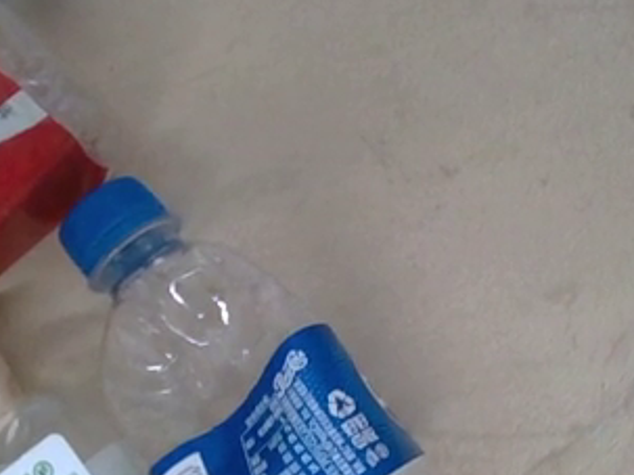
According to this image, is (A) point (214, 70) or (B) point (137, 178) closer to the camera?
(B) point (137, 178)

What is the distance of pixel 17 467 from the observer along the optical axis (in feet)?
0.66

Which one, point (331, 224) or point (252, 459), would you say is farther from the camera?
point (331, 224)

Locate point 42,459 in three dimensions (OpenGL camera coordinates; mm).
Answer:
(-70, -56, -202)

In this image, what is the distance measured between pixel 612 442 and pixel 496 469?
3.3 cm

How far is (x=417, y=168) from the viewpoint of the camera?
0.25 m

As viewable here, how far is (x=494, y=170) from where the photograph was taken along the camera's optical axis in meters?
0.25

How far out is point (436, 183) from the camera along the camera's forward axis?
0.829 ft

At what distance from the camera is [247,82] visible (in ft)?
0.87

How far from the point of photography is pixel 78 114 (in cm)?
22.4

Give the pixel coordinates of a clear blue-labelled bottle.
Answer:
[287, 453]

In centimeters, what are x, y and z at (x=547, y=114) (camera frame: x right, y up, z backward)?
(6.9, 3.6, -25.5)

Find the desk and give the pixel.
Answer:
[624, 139]

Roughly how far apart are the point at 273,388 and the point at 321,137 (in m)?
0.09

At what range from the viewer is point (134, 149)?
26.3 centimetres

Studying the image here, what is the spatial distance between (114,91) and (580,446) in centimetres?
18.0

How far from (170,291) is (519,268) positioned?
0.335 feet

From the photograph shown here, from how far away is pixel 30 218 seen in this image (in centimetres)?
22.7

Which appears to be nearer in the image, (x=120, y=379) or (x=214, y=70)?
(x=120, y=379)
